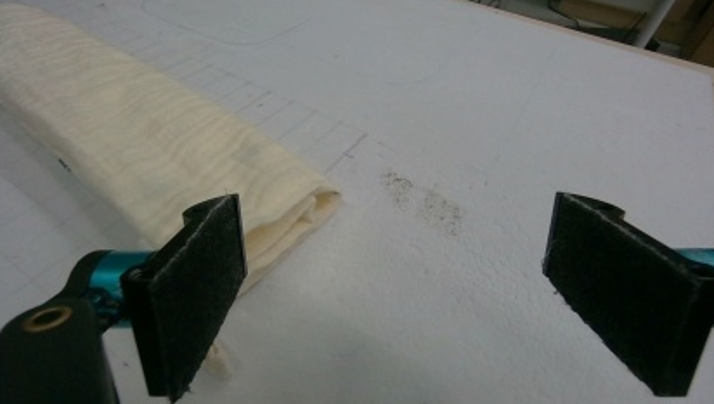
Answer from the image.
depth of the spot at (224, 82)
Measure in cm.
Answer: 26.0 cm
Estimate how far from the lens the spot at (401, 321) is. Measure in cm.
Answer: 15.1 cm
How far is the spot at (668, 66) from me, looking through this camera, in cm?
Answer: 33.5 cm
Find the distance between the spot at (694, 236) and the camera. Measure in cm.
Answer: 19.4 cm
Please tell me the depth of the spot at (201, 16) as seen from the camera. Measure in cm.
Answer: 33.4 cm
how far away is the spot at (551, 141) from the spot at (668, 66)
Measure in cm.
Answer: 19.5 cm
